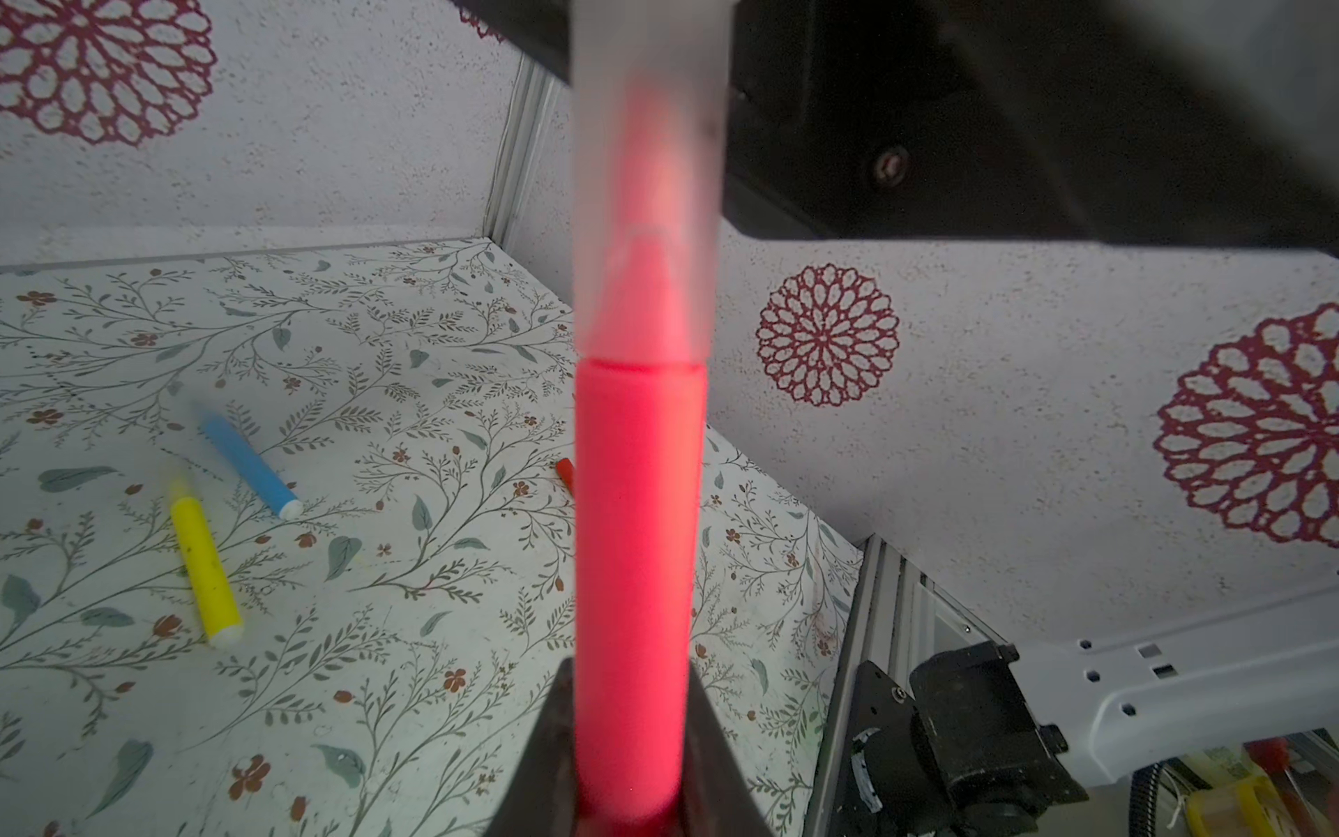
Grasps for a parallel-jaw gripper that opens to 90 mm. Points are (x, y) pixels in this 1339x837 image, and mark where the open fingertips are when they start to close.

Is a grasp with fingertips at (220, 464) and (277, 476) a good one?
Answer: No

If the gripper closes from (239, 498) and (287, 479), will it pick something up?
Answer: Yes

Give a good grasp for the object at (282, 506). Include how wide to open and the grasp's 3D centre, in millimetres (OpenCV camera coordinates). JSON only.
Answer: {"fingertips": [[220, 483], [275, 458]], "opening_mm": 36, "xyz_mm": [-276, 38, 340]}

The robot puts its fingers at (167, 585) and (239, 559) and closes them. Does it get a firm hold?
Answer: Yes

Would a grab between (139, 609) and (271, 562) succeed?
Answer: Yes

